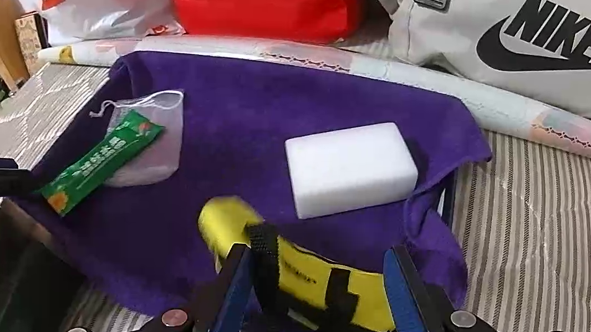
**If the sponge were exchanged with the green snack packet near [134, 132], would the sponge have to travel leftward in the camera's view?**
Yes

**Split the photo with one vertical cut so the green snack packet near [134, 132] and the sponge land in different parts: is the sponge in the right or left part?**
Right

